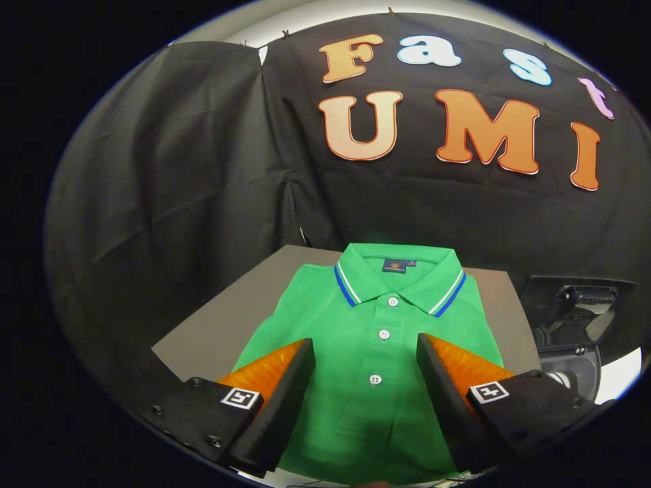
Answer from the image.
The Euclidean distance from the surface at <401, 221> to the surface at <276, 274> measures twenty-four inches.
The Euclidean distance from the surface at <546, 217> to the surface at <400, 186> measures twenty-four inches.
The Euclidean distance from the surface at <438, 231> to the surface at <451, 302> measures twenty-five inches.
From the look of it, the surface at <448, 115> is twenty-one inches from the camera.
The surface at <451, 302> is at a depth of eight inches.
Checking the surface at <546, 217> against the surface at <276, 274>, the one with less depth is the surface at <276, 274>.
The distance from the camera to the surface at <400, 186> is thirty inches.
The depth of the surface at <401, 221> is thirty-two inches.
